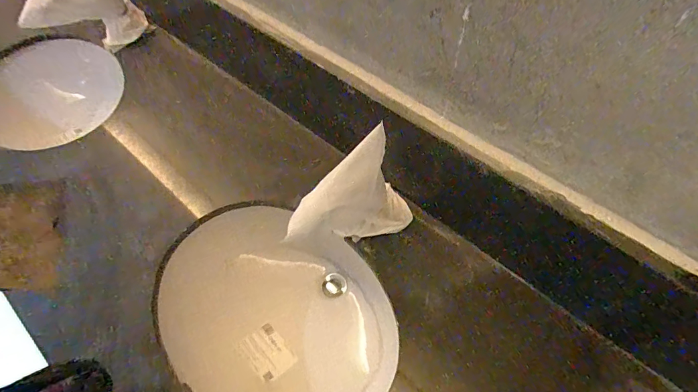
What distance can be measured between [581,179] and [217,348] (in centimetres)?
63.4

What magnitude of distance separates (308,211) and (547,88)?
0.318 m

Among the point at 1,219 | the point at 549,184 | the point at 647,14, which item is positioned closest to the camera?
the point at 647,14

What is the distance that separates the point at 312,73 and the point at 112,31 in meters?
0.600

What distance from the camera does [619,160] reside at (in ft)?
1.282

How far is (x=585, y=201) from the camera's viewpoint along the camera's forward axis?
0.450 meters

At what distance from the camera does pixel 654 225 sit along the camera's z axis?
0.409 meters

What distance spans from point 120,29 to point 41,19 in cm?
16.2

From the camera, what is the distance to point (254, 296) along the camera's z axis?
0.764 meters

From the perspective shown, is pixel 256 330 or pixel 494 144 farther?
pixel 256 330

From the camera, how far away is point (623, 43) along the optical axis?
0.318 metres

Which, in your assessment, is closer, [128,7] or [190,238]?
[190,238]

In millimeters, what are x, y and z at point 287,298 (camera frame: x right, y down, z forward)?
(-129, 213, 797)

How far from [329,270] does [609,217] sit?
54.8cm

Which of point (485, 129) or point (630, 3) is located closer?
point (630, 3)

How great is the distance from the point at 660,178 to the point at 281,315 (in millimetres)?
653

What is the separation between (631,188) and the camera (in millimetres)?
403

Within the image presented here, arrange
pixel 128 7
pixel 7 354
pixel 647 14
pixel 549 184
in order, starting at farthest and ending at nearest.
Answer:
pixel 128 7 > pixel 7 354 > pixel 549 184 > pixel 647 14

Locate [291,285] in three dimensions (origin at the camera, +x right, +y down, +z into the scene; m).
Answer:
(-0.123, 0.189, 0.810)

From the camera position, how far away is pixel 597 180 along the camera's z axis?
0.426 m

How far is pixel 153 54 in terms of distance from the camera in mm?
965

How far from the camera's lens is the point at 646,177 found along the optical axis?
38.4 centimetres

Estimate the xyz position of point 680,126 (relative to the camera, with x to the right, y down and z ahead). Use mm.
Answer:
(287, -60, 330)
